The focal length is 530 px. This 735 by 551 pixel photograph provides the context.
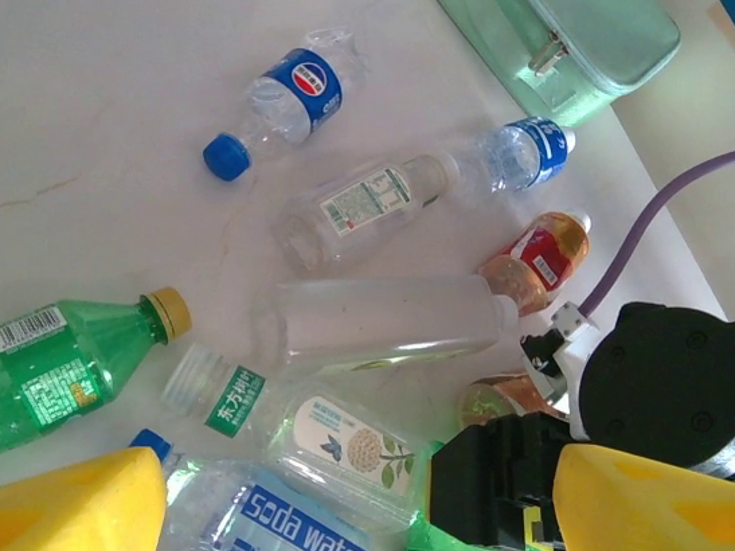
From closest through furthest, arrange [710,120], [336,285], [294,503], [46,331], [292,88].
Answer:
1. [46,331]
2. [294,503]
3. [336,285]
4. [292,88]
5. [710,120]

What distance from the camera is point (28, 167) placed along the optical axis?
0.33 meters

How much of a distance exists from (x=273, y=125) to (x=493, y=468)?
0.27 m

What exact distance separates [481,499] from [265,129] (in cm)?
27.7

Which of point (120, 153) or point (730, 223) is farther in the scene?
point (730, 223)

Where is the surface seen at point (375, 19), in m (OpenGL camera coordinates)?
(0.008, 0.258, -0.531)

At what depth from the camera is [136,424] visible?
30.5 centimetres

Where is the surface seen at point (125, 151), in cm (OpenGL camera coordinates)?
(-16.9, 8.7, -36.2)

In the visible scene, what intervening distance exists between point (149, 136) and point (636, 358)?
1.114 feet

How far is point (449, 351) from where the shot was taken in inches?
14.71

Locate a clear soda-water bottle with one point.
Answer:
(282, 534)

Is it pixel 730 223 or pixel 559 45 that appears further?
pixel 730 223

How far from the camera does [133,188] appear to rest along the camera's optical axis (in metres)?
0.36

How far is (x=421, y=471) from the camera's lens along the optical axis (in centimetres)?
31.5

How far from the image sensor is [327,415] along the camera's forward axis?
0.30 m

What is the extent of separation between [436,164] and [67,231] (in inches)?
10.81

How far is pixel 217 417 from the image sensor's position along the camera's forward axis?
296mm

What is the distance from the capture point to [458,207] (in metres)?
0.49
